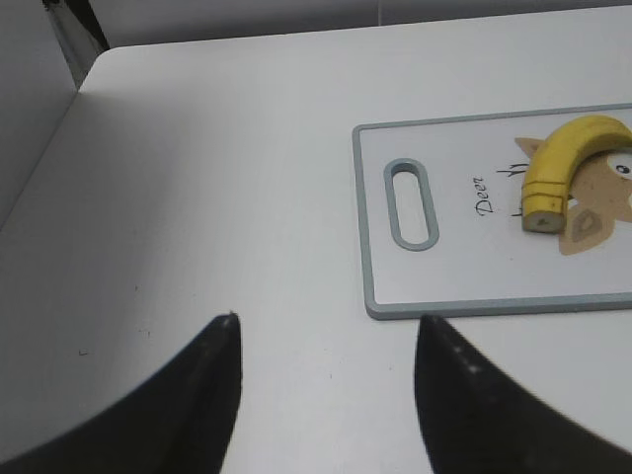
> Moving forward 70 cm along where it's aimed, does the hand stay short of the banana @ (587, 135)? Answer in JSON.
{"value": false}
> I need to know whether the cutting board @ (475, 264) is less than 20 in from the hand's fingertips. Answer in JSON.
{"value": true}
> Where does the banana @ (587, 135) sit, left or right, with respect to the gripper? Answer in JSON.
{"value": "right"}
